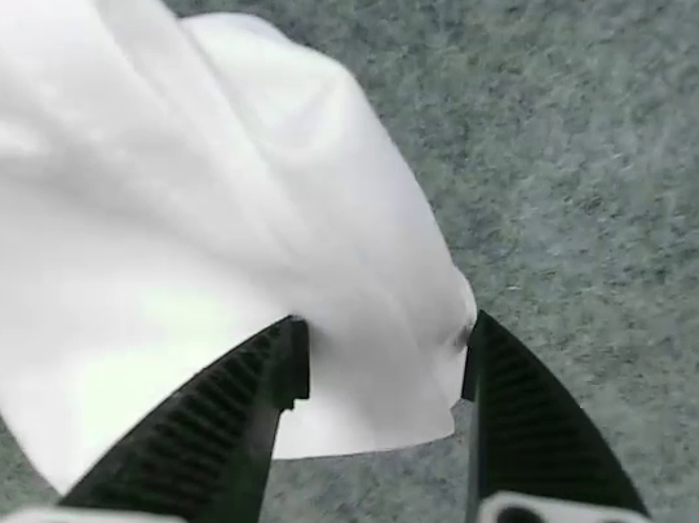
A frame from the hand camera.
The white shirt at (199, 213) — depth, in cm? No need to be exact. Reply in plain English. The white shirt at (199, 213) lies at roughly 13 cm from the camera.
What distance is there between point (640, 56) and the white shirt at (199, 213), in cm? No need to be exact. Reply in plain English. Straight-line distance, point (640, 56) to the white shirt at (199, 213): 10 cm.
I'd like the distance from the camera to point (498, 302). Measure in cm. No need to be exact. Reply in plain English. Point (498, 302) is at a depth of 15 cm.
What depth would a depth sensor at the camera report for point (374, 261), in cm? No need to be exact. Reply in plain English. The distance between the camera and point (374, 261) comes out to 13 cm.
